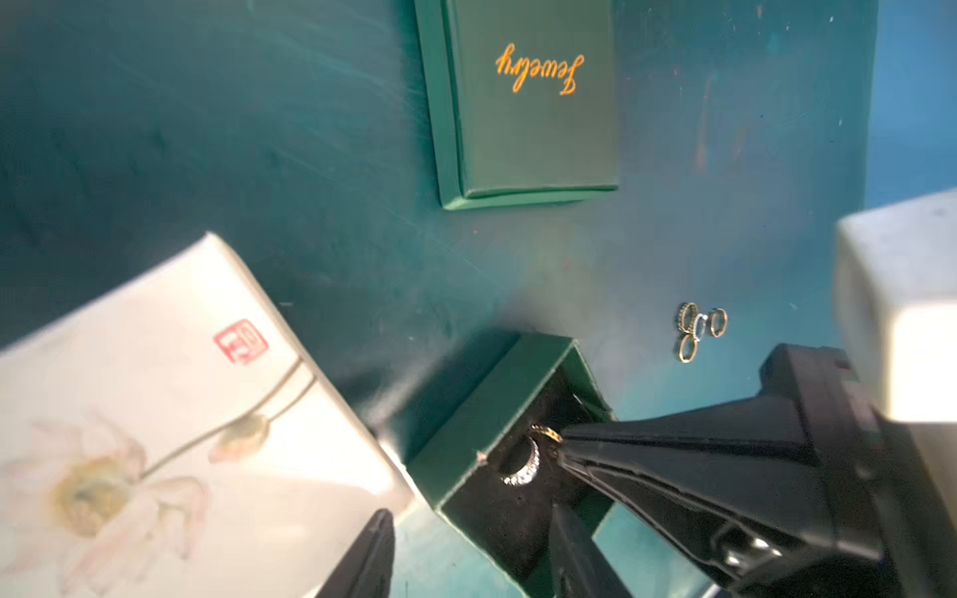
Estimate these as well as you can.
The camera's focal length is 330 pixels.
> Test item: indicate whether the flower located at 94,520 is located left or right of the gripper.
Left
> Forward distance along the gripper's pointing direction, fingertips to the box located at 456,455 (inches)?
About 1.2 in
